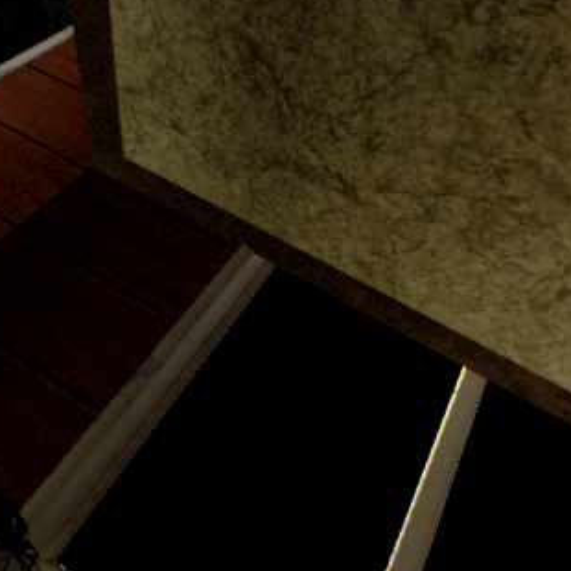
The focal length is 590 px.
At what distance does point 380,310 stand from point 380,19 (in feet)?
4.80

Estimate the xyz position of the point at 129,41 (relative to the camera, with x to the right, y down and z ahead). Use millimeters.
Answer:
(-674, -1063, 2433)

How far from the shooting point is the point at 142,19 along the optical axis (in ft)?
7.57

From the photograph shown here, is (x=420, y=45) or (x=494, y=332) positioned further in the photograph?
(x=494, y=332)

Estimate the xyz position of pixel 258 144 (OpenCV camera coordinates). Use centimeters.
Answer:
(-11, -62, 249)

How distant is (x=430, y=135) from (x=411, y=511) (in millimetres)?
1552

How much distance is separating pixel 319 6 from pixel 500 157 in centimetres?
80

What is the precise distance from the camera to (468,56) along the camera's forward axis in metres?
1.74

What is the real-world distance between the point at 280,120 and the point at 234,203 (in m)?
0.65

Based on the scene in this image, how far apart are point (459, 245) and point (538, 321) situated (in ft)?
1.48

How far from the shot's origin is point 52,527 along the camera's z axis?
2400 millimetres

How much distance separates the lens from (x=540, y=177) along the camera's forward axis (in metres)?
1.92

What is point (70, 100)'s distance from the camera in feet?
11.7

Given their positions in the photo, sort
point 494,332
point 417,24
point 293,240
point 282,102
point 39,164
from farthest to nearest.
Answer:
1. point 39,164
2. point 293,240
3. point 494,332
4. point 282,102
5. point 417,24

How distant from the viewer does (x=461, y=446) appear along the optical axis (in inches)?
109

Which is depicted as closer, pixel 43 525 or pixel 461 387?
pixel 43 525

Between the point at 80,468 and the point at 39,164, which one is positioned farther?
the point at 39,164

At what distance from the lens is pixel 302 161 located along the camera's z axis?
2425 mm

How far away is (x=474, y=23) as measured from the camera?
1652mm

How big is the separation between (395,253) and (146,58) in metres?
1.37

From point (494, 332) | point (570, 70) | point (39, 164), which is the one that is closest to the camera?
point (570, 70)

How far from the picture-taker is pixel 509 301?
2406mm

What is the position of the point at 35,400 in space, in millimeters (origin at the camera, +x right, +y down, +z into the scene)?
(-1012, 445, 2526)
